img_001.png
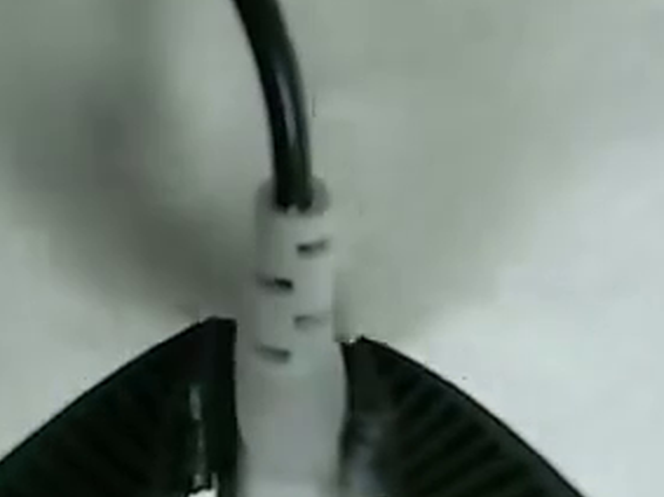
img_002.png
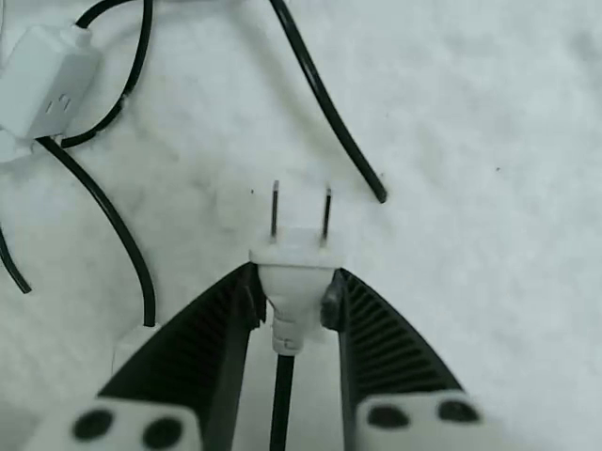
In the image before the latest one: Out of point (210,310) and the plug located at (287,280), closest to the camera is the plug located at (287,280).
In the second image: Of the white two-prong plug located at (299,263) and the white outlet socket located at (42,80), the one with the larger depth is the white outlet socket.
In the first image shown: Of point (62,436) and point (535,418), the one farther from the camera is point (535,418).
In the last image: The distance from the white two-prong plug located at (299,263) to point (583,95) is 118 mm.
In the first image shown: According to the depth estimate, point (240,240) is 122 mm from the camera.
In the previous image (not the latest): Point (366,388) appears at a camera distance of 118 mm.
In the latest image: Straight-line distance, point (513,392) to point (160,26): 220 mm.
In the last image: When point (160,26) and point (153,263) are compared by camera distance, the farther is point (153,263).
